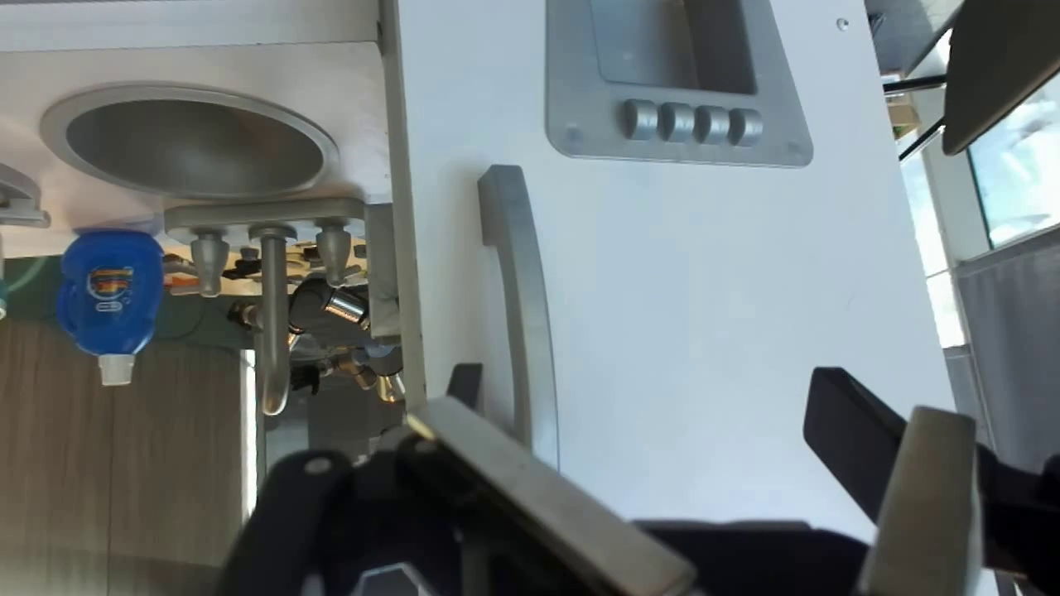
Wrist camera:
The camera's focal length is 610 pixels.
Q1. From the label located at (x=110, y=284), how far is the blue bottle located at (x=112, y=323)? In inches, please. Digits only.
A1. 1.2

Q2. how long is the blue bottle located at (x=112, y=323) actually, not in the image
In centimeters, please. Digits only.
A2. 11.4

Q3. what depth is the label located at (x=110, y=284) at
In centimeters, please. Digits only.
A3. 49.0

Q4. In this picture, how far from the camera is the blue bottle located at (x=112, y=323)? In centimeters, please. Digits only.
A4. 48.9

